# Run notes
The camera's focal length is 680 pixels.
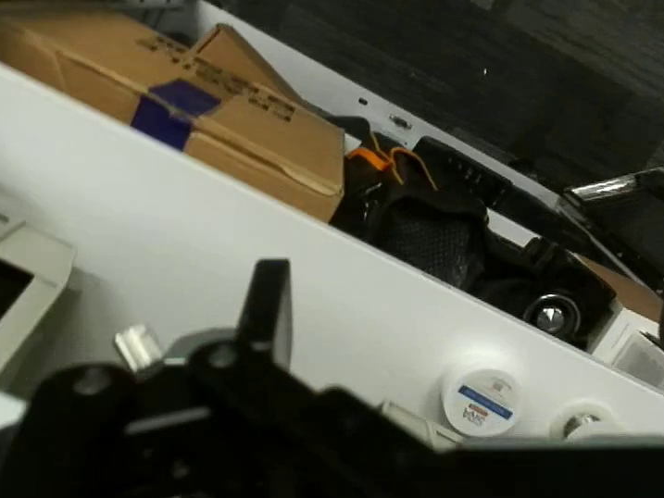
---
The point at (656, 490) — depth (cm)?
8.3 cm
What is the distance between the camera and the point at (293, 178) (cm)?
71.2 cm
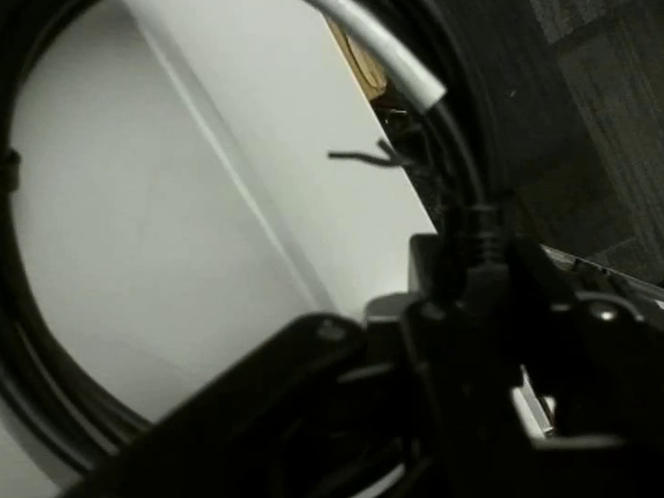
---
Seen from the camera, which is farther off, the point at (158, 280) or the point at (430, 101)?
the point at (158, 280)
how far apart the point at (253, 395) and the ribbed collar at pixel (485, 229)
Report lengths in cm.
7.2 cm
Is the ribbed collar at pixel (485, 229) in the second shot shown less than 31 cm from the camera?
yep
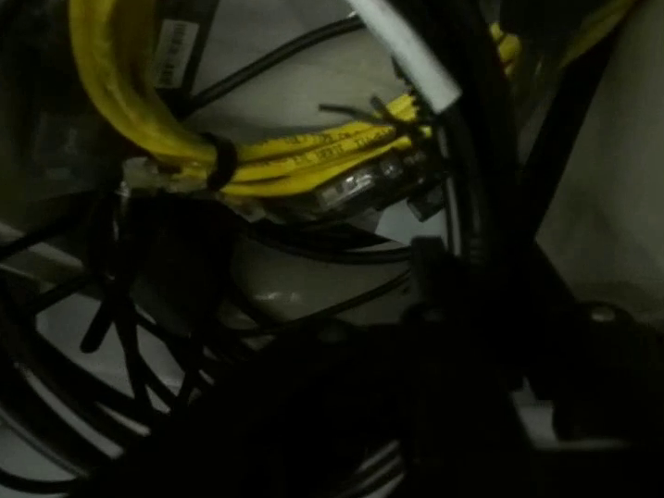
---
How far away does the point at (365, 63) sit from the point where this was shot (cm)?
22.3 cm
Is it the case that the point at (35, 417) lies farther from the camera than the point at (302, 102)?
nope
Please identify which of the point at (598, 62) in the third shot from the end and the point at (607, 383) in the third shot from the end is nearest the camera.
the point at (607, 383) in the third shot from the end
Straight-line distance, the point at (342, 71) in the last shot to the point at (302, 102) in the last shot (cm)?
1.7 cm
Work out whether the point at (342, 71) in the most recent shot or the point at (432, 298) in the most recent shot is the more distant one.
the point at (342, 71) in the most recent shot
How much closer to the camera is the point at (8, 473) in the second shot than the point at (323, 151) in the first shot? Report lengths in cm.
62.6 cm
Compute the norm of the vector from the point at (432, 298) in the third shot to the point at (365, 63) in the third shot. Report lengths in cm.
11.3 cm
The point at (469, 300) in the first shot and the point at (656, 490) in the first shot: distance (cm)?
49.9 cm
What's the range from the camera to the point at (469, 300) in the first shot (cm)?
57.6 cm
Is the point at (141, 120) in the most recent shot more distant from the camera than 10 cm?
yep
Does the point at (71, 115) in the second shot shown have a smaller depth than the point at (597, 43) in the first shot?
yep
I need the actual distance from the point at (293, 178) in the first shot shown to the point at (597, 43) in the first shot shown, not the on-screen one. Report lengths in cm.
140.8 cm
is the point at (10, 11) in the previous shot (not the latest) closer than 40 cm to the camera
yep
